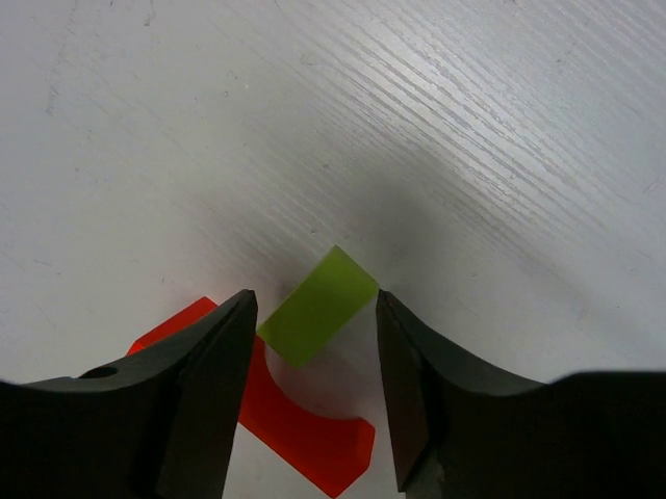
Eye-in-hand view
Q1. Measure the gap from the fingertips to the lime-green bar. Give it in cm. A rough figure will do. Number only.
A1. 2

